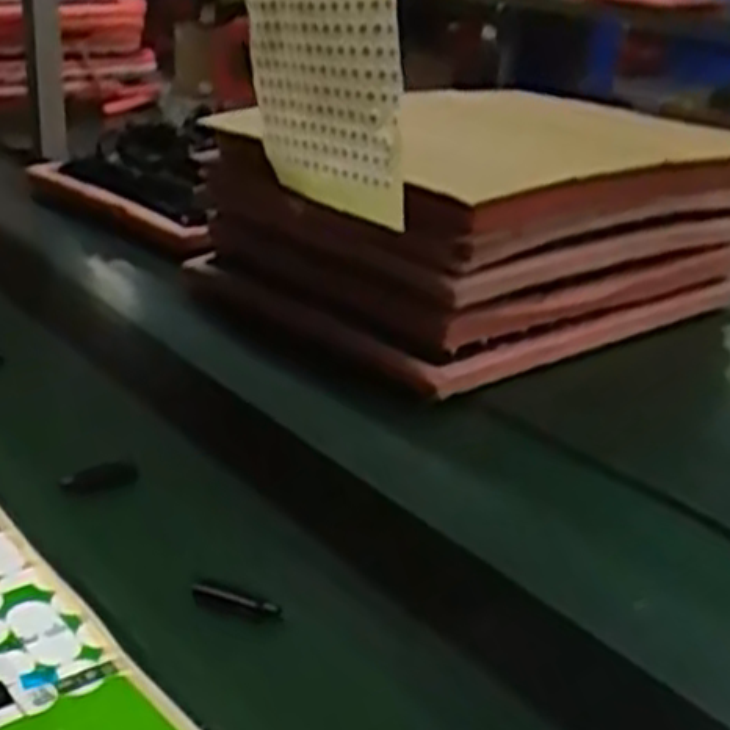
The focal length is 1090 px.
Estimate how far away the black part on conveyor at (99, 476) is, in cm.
78.1
